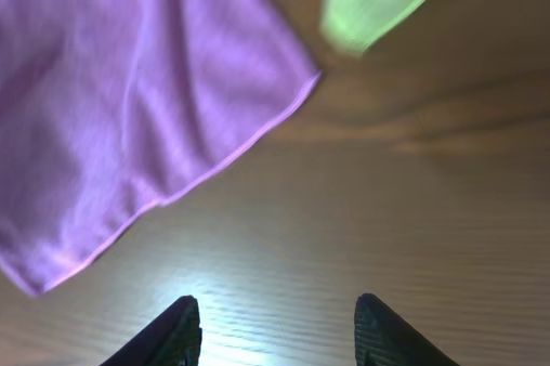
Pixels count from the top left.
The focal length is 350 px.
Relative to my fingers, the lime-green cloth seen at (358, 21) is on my right.
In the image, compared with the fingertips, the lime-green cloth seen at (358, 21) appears higher.
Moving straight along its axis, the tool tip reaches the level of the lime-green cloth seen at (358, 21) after 17.4 centimetres.
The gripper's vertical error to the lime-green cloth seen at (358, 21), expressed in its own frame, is 7.8 centimetres up.
